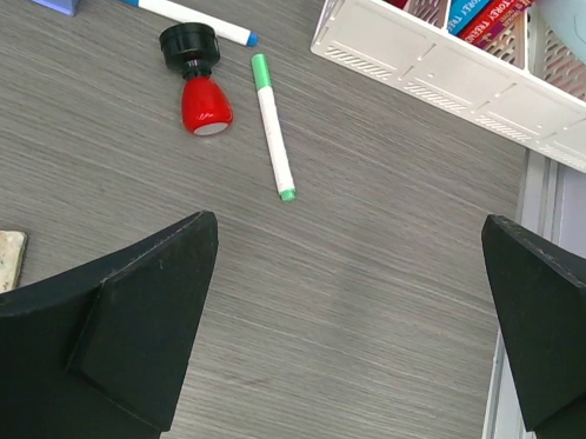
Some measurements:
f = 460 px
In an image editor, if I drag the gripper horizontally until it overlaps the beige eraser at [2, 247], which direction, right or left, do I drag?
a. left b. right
a
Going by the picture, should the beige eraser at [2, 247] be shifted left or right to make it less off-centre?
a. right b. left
a
